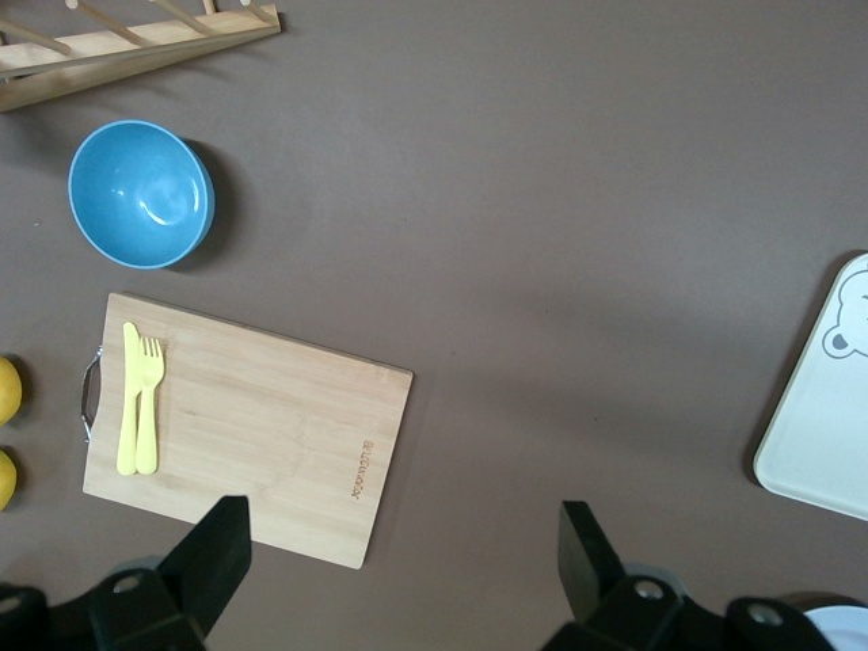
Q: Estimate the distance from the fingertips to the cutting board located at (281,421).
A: About 431 mm straight-line.
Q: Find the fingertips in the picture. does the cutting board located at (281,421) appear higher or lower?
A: The cutting board located at (281,421) is higher in the picture.
